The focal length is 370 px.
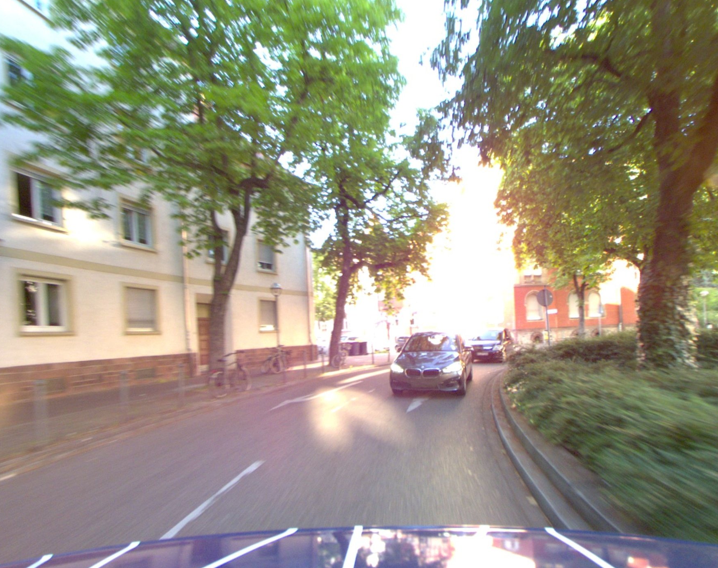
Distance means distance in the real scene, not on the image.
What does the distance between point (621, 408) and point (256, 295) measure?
16.5 meters

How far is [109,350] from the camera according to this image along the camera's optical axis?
38.7ft

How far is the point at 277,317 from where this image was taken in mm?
19503

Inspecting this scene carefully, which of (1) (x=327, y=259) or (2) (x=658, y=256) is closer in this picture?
(2) (x=658, y=256)

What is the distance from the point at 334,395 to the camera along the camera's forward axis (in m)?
10.1

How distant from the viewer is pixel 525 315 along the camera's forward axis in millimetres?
33092

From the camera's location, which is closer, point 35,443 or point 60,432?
point 35,443

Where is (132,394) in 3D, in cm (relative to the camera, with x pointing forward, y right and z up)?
(1120, -703, -342)

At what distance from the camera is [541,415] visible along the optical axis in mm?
4633

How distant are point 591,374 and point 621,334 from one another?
3821mm

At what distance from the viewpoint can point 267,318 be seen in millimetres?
19013

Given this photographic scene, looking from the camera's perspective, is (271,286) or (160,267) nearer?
(160,267)

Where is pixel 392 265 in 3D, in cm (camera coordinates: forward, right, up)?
(1994, 175, 87)

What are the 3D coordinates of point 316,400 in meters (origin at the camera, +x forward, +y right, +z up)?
(9.36, -1.12, -3.03)

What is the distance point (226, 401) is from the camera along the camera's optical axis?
30.8 feet

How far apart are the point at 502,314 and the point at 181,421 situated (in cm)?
3161

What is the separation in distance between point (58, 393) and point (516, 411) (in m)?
11.9

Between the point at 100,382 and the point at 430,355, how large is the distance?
1012 cm

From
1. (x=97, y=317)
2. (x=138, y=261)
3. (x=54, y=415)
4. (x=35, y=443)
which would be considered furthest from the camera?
(x=138, y=261)

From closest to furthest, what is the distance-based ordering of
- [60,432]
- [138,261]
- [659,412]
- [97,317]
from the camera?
[659,412], [60,432], [97,317], [138,261]

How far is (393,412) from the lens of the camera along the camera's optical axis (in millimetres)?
7508

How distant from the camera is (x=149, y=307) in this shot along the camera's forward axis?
534 inches

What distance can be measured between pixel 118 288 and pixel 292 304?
9.06 meters
